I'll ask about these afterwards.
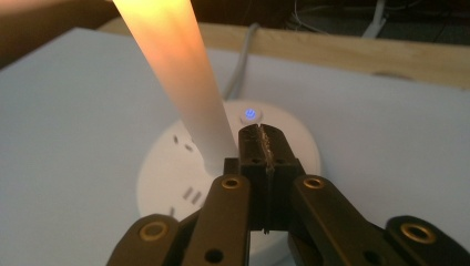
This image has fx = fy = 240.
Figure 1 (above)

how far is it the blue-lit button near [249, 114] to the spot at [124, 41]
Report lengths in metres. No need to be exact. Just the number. 0.31
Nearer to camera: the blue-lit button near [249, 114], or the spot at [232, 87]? blue-lit button near [249, 114]
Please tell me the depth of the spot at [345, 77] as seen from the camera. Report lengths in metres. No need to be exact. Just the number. 0.23
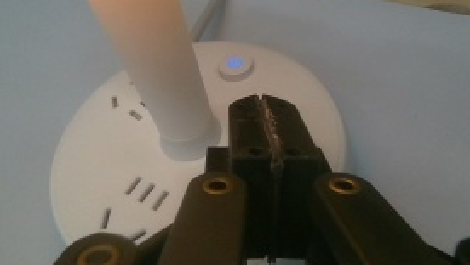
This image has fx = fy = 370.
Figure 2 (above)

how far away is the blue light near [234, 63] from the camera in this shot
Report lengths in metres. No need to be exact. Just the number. 0.16
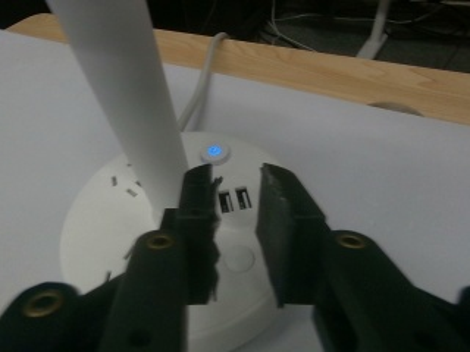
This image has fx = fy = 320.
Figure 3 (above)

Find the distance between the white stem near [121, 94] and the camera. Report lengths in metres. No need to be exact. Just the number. 0.09
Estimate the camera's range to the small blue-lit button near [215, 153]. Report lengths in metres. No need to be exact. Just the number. 0.17
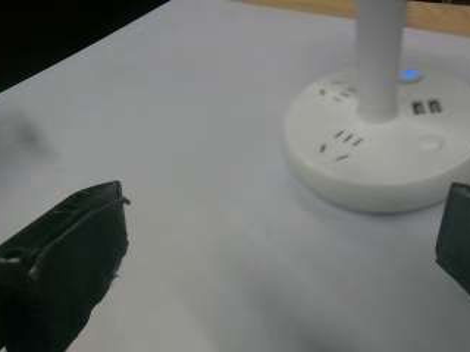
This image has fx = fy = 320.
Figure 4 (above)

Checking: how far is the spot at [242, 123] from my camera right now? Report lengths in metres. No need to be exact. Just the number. 0.27
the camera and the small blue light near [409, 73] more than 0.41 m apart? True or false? false
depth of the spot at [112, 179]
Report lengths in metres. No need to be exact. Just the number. 0.26
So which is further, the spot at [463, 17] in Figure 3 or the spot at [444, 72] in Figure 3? spot at [463, 17] in Figure 3
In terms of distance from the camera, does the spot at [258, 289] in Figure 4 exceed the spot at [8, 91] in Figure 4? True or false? false
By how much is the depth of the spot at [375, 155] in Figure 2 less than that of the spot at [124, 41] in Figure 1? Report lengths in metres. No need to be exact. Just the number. 0.22
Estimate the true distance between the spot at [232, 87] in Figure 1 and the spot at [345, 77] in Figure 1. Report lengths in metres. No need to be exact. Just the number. 0.11
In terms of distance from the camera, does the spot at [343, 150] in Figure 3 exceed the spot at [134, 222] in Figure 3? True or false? true
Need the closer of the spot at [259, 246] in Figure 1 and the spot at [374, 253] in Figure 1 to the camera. spot at [374, 253] in Figure 1
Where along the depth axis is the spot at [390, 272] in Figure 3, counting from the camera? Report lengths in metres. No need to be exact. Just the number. 0.06
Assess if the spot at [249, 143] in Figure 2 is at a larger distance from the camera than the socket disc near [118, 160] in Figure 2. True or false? false
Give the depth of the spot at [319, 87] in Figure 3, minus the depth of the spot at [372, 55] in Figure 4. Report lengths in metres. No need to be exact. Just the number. 0.14
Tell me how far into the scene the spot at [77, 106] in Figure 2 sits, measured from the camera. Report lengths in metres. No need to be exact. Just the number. 0.20
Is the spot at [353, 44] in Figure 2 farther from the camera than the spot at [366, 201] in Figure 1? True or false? true
